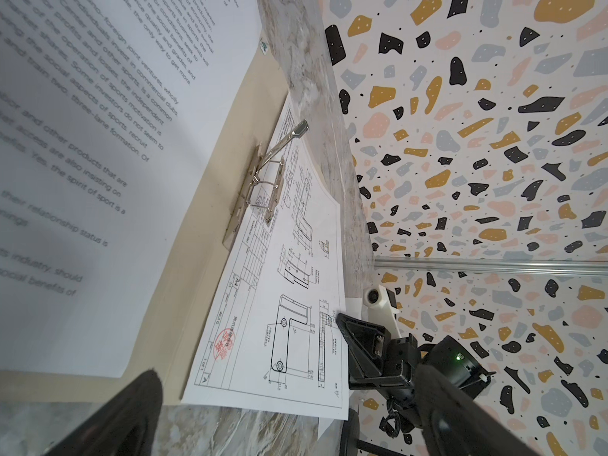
<question>Along the viewing direction, how far away is the spot at (532, 341)? Roughly is fine.</question>
<answer>around 711 mm</answer>
<question>Check which of the spot at (591, 338) and the spot at (317, 393) is farther from the camera.</question>
<answer>the spot at (591, 338)</answer>
<question>How far from the camera would you say the spot at (593, 128) is? Roughly is fine.</question>
<answer>around 507 mm</answer>
<question>How far would I have to move to get from the spot at (593, 128) to the spot at (552, 273) in a straight line? Roughly is fine.</question>
<answer>around 438 mm</answer>
<question>In terms of depth, which comes first from the camera: the spot at (486, 151) or the spot at (362, 268)?</question>
<answer>the spot at (486, 151)</answer>
<question>What distance separates the spot at (552, 273) from the camera? Roughly is fine.</question>
<answer>around 776 mm</answer>
